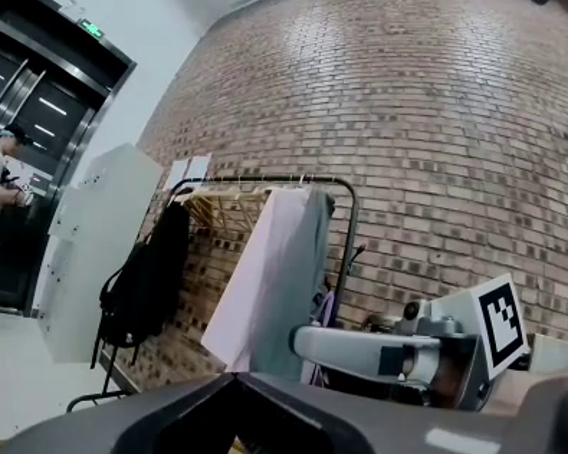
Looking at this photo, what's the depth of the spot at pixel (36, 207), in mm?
1298 mm
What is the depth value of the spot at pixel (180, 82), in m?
2.443 m
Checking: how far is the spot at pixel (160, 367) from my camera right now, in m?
0.983 m
